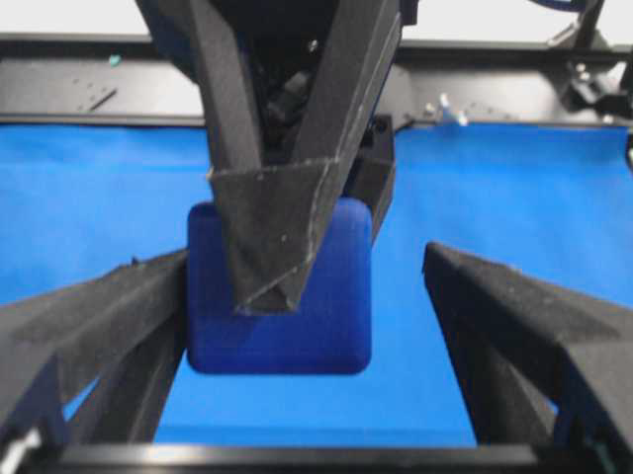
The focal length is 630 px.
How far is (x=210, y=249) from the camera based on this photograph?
12.9cm

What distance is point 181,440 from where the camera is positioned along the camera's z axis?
409mm

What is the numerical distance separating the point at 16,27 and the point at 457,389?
711mm

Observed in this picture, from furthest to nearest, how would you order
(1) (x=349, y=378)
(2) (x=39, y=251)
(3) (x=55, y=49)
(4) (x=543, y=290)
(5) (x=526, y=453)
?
(3) (x=55, y=49) → (2) (x=39, y=251) → (1) (x=349, y=378) → (4) (x=543, y=290) → (5) (x=526, y=453)

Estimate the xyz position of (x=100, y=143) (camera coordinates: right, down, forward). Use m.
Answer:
(-0.202, -0.088, 0.620)

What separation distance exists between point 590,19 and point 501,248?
363mm

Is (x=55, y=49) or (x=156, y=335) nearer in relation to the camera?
(x=156, y=335)

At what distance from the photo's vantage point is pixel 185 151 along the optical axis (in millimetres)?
616

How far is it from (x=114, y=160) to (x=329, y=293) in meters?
0.526

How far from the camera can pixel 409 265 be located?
0.522m

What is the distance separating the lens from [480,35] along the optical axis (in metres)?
0.800

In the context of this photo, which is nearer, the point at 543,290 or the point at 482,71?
the point at 543,290

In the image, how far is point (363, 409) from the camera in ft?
1.403

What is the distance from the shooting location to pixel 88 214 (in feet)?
1.840

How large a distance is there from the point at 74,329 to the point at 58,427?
0.015m

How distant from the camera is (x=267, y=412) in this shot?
0.425 meters

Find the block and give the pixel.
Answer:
(297, 316)

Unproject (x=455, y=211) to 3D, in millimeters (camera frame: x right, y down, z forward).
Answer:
(135, -19, 568)
